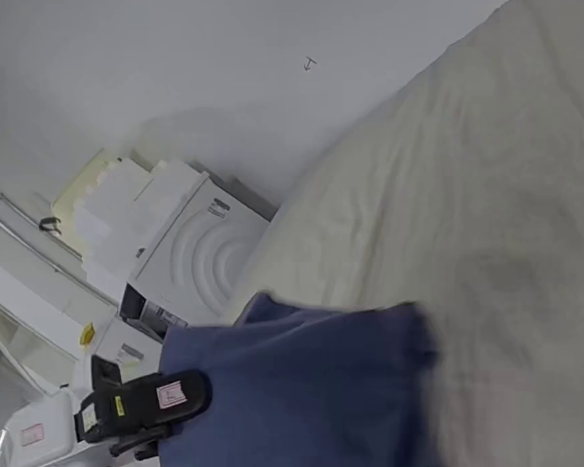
Are the camera and the spot at pixel <534, 463> separated by more than 24 centimeters?
(a) Yes
(b) No
b
Are the camera and the spot at pixel <366, 91> separated by more than 57 centimeters?
(a) No
(b) Yes
b
Are the camera and the spot at pixel <329, 242> separated by more than 36 centimeters?
(a) Yes
(b) No
a
Are the camera and the spot at pixel <548, 48> separated by more than 20 centimeters?
(a) No
(b) Yes
b
